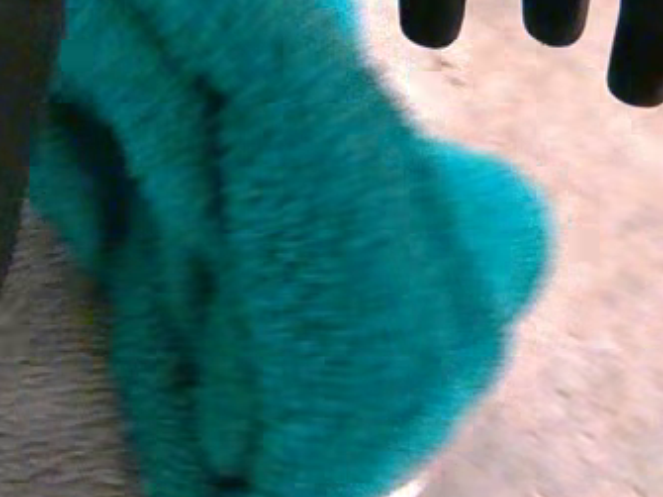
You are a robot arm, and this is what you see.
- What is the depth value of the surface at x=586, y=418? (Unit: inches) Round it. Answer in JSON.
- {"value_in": 22}
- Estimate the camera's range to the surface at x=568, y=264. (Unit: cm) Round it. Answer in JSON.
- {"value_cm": 55}
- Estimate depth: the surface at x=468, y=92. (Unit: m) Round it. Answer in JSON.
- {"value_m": 0.57}
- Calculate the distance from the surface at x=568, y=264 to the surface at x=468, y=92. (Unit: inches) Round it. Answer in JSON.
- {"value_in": 6}
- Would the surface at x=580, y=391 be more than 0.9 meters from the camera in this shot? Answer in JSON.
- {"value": false}
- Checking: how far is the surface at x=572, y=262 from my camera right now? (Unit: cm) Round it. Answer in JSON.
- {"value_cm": 55}
